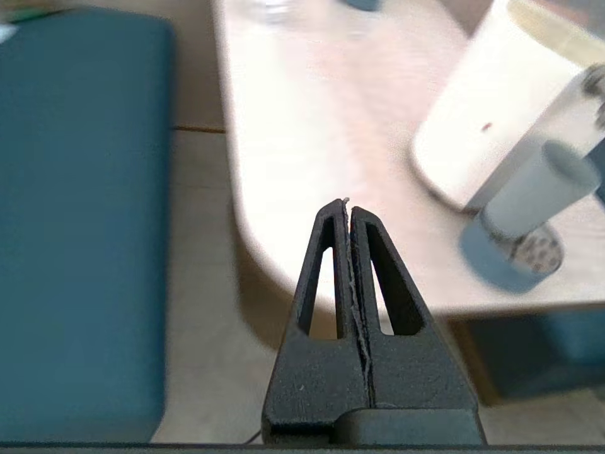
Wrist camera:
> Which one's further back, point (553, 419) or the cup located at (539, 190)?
point (553, 419)
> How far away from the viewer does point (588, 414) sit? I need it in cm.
131.1
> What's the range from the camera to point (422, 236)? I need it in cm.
55.8
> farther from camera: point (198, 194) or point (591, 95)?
point (198, 194)
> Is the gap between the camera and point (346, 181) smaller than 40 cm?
no
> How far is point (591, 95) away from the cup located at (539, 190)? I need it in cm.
11.4
